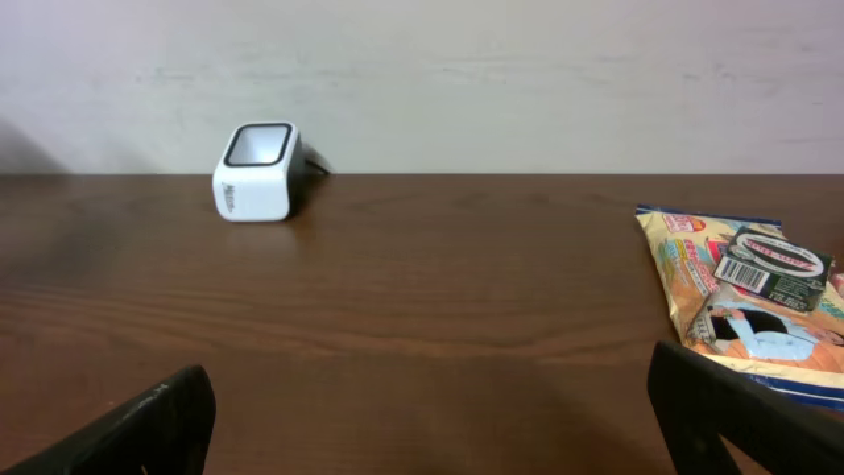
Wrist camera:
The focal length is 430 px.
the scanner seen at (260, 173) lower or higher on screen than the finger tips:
Higher
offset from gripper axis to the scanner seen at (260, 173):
Left by 18.2 cm, down by 6.6 cm
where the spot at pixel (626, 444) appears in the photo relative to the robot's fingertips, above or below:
Below
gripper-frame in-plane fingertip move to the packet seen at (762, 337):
Right by 22.8 cm, down by 10.7 cm
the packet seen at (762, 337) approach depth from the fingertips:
15.8 cm
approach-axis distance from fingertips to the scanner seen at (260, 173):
39.8 cm
